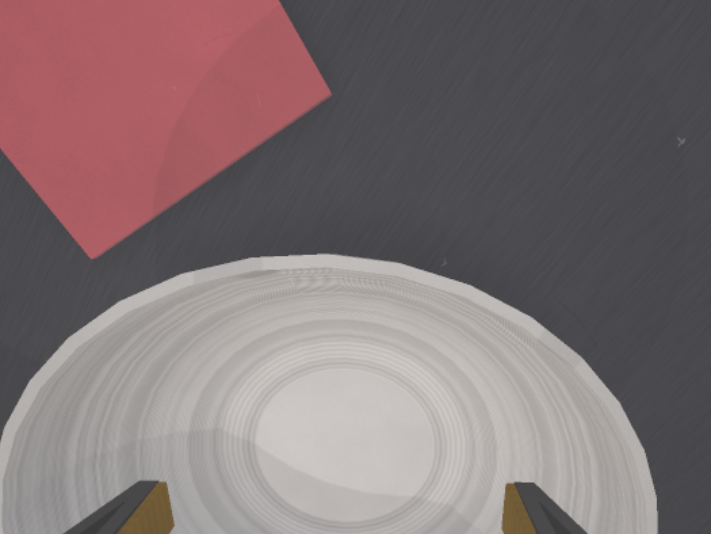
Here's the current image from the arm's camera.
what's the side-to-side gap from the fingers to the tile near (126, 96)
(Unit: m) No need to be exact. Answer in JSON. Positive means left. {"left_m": 0.08}
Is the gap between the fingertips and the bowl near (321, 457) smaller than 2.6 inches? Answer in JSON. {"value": false}
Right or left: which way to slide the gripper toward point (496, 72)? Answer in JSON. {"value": "right"}
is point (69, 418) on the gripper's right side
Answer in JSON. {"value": false}
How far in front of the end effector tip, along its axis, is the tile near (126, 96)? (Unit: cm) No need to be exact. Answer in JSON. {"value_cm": 8}
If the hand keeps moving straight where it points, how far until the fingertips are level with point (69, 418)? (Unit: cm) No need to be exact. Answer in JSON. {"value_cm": 4}
